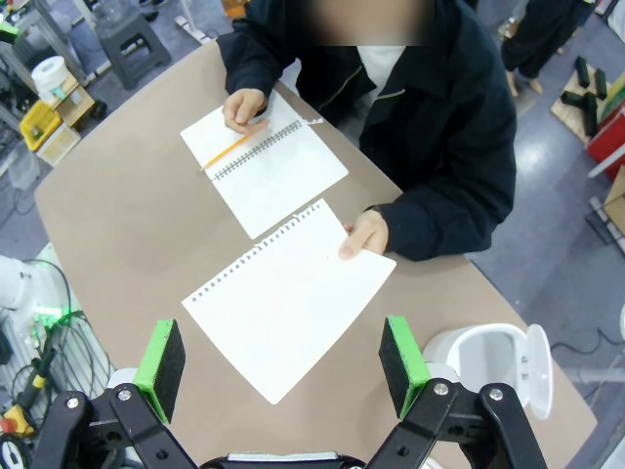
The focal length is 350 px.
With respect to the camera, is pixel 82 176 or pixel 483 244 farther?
pixel 82 176

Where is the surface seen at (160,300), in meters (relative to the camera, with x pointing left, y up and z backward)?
(0.281, -0.107, -0.597)

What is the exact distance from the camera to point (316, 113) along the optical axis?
27.08 inches

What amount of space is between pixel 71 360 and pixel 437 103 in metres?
0.958

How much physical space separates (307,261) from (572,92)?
6.812ft

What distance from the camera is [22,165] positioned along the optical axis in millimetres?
1650

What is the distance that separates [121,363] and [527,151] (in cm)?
189.9

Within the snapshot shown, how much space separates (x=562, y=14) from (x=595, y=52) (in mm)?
1274

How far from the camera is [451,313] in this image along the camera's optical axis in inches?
21.37

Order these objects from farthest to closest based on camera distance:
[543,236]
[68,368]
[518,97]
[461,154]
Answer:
1. [518,97]
2. [543,236]
3. [68,368]
4. [461,154]

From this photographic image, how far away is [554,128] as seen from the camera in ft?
5.234

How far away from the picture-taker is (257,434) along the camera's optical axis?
509mm

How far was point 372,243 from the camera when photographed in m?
0.536

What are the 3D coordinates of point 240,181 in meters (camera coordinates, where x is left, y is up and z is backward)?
(0.141, 0.114, -0.655)

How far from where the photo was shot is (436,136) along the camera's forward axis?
1.779 feet

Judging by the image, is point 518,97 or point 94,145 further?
point 518,97

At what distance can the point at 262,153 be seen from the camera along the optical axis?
67.0 cm

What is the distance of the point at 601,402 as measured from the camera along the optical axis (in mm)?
1131

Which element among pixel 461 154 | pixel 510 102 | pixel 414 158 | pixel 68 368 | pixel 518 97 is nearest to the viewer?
pixel 510 102

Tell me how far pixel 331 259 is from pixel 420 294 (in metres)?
0.158

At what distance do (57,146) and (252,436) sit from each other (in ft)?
6.280

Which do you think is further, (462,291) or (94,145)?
(94,145)

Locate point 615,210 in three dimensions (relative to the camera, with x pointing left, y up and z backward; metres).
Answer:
(-1.460, 0.149, -1.274)
